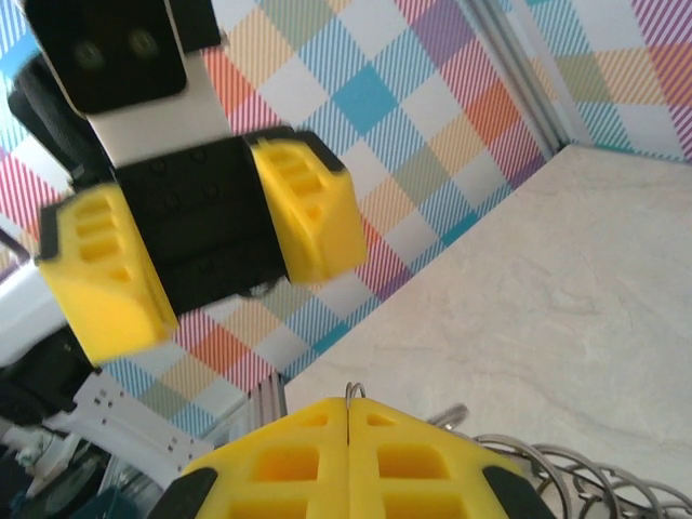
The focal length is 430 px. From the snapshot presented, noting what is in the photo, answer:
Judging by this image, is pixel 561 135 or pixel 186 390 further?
pixel 186 390

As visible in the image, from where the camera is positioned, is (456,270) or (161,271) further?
(456,270)

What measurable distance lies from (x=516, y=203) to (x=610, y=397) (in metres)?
0.40

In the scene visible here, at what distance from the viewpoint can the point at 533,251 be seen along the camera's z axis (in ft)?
2.10

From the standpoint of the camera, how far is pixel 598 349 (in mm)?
469

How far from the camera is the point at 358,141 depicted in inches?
29.53

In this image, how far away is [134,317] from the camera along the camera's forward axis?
104 millimetres

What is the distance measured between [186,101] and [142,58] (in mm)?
21

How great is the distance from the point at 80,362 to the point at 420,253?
617 millimetres

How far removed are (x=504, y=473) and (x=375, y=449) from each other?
0.02m

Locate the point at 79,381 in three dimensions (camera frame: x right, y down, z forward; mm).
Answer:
(-275, 127, 443)

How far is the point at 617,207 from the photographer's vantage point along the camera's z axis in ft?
1.94

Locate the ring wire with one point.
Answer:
(351, 391)

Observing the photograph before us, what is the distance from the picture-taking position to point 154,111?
0.531ft

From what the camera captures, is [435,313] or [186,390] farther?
[186,390]

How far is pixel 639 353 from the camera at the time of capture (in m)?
0.44

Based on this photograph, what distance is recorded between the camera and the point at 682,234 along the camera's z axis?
1.636ft

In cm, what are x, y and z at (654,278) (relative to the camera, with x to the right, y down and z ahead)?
(36.1, 2.0, 48.4)
